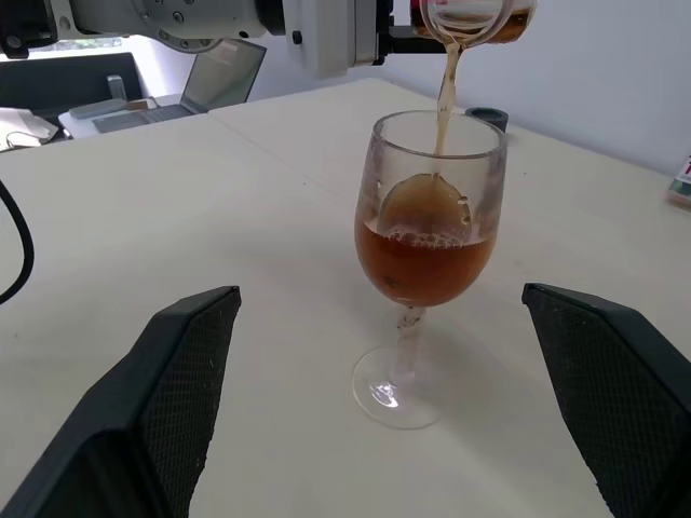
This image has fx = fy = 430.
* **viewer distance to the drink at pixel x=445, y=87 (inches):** 7.3
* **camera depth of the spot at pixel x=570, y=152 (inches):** 24.0
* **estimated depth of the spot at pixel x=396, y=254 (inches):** 7.5
